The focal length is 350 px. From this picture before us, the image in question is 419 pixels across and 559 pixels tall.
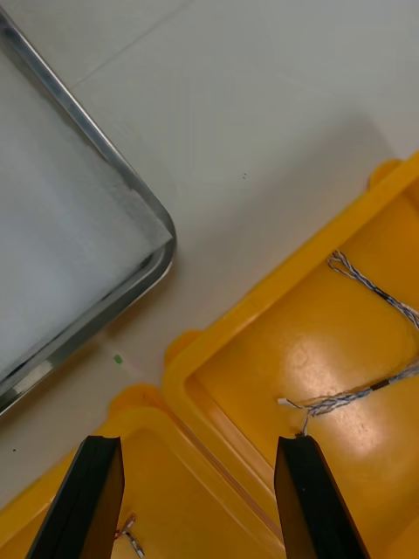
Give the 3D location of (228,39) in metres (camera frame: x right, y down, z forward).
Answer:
(0.022, -0.204, 0.290)

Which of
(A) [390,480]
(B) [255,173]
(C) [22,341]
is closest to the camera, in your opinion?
(C) [22,341]

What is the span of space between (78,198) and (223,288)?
14.0cm

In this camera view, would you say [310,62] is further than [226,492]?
Yes

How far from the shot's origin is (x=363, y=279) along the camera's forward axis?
322mm

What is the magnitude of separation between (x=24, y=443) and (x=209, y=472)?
157 mm

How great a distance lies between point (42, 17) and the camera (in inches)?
10.33

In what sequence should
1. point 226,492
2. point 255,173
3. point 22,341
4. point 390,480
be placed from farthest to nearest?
point 390,480
point 255,173
point 22,341
point 226,492

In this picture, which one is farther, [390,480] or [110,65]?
[390,480]

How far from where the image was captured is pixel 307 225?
314 mm

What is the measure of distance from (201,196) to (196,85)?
0.093 m

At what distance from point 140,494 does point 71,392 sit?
0.110 meters

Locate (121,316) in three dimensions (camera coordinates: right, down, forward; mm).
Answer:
(-67, 31, 290)

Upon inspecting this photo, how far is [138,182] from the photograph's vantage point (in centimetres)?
25.4

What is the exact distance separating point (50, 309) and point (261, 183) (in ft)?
0.677

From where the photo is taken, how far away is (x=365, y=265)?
32.4 centimetres

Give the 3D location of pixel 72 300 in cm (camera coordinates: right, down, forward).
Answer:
(-10.3, 1.7, 27.5)

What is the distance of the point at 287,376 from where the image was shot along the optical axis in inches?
12.47

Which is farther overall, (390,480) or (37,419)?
(390,480)

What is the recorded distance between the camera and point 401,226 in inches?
12.93

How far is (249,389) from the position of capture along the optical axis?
12.24 inches

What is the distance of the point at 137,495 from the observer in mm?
298

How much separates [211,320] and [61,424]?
153mm
